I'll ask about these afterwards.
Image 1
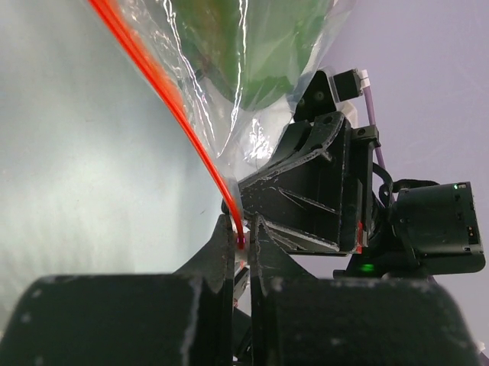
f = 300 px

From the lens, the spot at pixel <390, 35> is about 45 cm away.
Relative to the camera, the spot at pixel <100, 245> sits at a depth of 20 cm.
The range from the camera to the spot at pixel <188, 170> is 27 cm.
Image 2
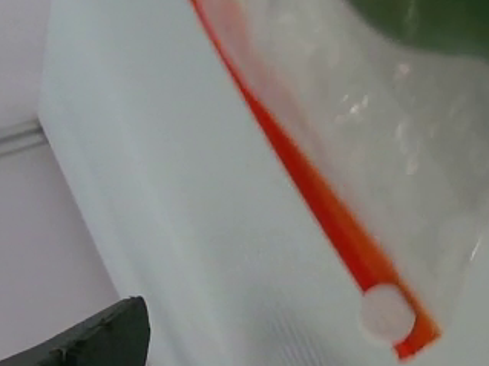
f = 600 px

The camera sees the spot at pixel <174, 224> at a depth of 52 cm.
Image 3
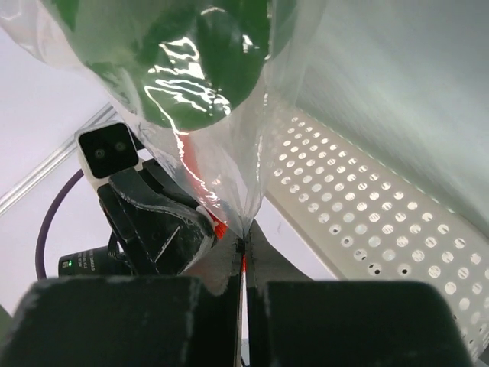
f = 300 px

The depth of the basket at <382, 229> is 19 cm.
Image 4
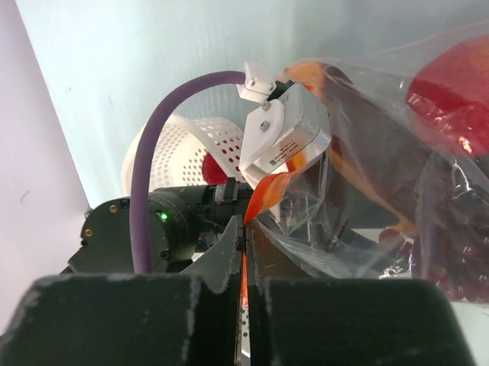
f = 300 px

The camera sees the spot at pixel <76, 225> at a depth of 84 cm.
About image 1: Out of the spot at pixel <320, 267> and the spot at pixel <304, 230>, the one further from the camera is the spot at pixel <320, 267>.
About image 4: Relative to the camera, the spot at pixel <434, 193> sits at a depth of 24 cm.
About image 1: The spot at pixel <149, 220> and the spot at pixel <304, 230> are 14 cm apart.
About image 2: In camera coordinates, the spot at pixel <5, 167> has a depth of 90 cm.
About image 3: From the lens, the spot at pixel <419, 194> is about 20 cm away.
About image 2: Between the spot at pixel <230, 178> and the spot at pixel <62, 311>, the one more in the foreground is the spot at pixel <230, 178>.
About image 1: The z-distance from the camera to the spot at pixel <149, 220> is 24 cm.
